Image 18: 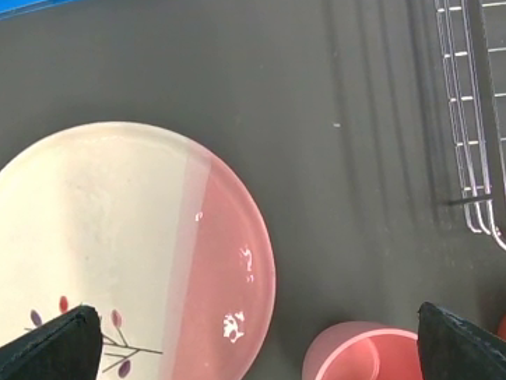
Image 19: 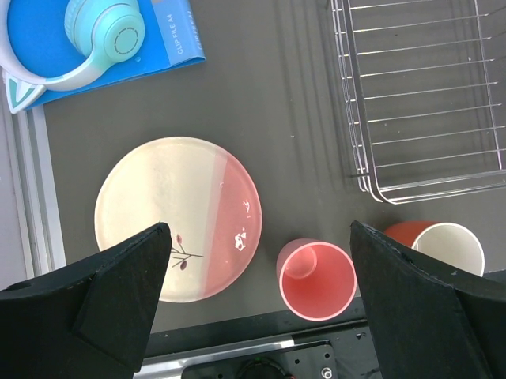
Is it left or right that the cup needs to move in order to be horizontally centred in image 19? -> Left.
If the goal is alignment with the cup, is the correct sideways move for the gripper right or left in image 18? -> Right.
